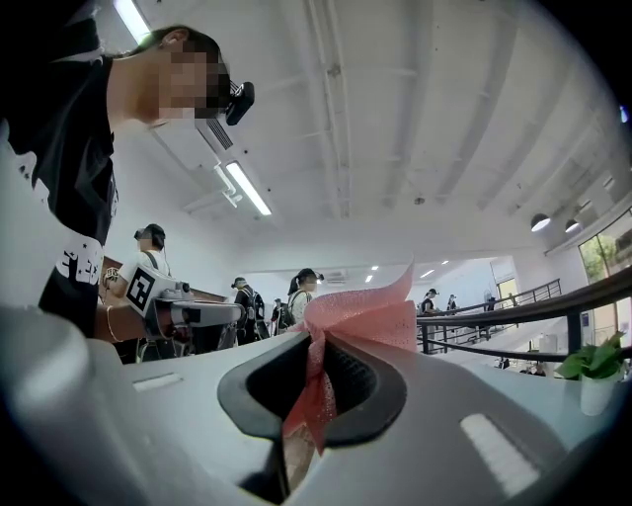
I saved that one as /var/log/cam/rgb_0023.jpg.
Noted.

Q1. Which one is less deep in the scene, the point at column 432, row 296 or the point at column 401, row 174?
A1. Pretty sure it's the point at column 401, row 174.

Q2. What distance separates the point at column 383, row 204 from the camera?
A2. 3.40 m.

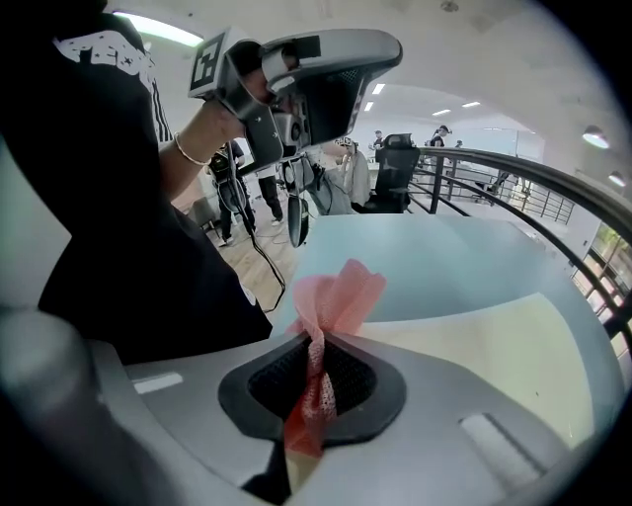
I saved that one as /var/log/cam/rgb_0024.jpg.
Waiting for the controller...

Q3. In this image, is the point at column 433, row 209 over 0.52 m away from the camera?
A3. Yes.

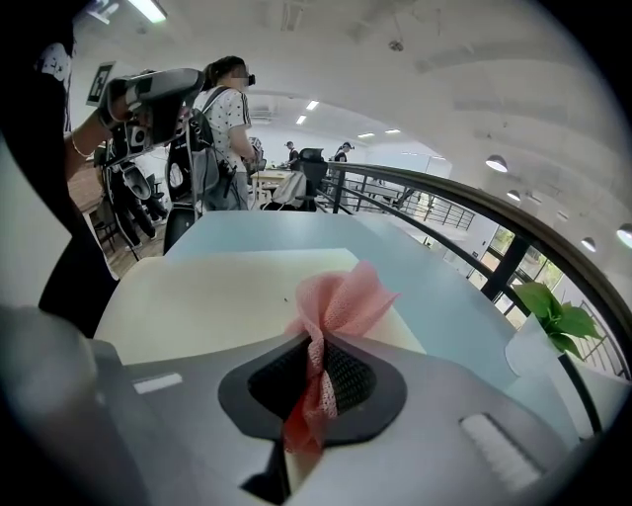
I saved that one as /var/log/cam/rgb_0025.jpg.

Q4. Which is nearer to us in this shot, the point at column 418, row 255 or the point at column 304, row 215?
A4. Closer: the point at column 418, row 255

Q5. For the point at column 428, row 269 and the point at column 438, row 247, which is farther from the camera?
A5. the point at column 438, row 247

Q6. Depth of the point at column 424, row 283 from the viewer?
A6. About 0.30 m.

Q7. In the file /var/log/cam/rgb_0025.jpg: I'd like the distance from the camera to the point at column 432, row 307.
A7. Estimated at 0.23 m.

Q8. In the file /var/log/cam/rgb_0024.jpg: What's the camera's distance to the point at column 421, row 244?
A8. It's about 0.30 m away.

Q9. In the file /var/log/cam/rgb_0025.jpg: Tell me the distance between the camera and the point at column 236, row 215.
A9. Estimated at 0.48 m.

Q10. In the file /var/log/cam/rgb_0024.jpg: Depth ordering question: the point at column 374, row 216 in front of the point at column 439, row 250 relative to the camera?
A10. No.

